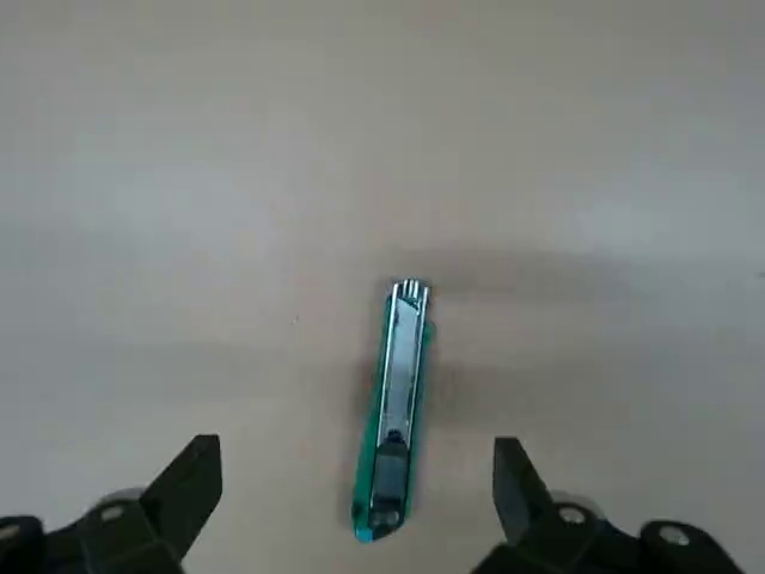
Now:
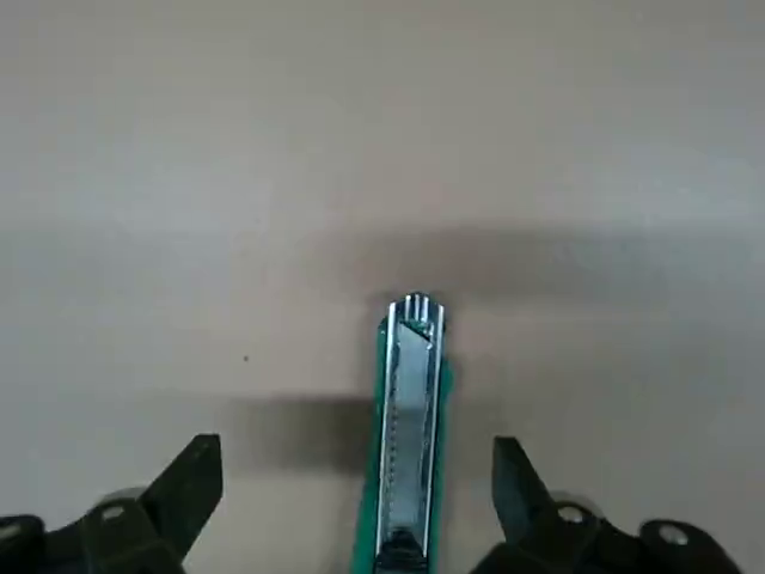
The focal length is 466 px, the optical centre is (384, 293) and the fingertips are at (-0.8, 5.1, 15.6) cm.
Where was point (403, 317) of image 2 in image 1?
[401, 295]
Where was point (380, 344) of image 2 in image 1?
[385, 315]
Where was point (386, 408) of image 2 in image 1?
[387, 364]
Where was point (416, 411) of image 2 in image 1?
[406, 365]
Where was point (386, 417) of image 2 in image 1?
[387, 371]
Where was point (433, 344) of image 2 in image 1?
[419, 313]
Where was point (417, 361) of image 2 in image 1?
[409, 326]
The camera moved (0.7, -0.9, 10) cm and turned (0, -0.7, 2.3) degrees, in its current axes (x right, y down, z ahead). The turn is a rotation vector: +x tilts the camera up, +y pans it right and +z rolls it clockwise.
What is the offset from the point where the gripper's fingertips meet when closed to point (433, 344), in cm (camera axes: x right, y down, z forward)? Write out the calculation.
Same point in image 1: (419, 313)
Lens distortion: small
Without the rotation = (419, 313) rotated by (0, 0.7, -2.3) degrees = (426, 311)
Shift in y = 311 - 344 = -33 px
Pixels from centre = 311 - 293 = 18 px
Depth = (focal length · move down - pixels from centre · move ahead) / shift = (466 · (-0.9) - 18 · 10) / (-33) = (-419.4 - 180) / (-33) = -599.4 / (-33) = 18.2 cm
Right of the camera = (x - centre x) · depth / focal length = (433 - 384) · 18.2 / 466 = 1.9 cm
Down from the camera = (y - centre y) · depth / focal length = (344 - 293) · 18.2 / 466 = 2.0 cm
Offset = (right, down, depth) - fingertips = (1.9, 2.0, 18.2) - (-0.8, 5.1, 15.6) = (2.7, -3.1, 2.6) cm
Would the fingertips close on that exact spot? no
